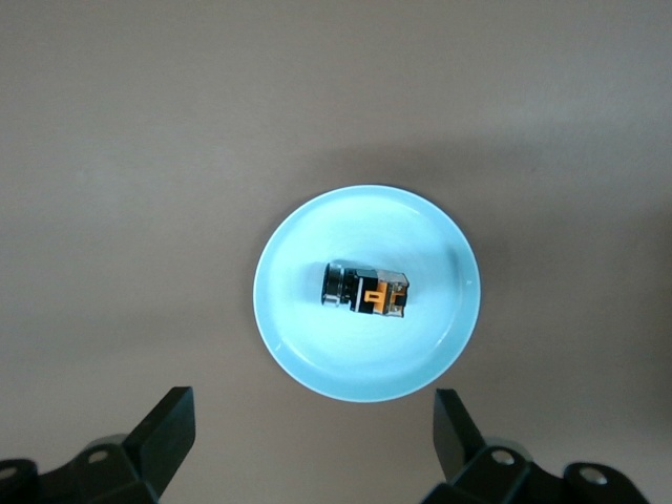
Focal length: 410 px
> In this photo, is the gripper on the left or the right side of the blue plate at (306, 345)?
right
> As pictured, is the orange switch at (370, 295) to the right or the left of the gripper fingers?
right
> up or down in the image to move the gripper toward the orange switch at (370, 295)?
up
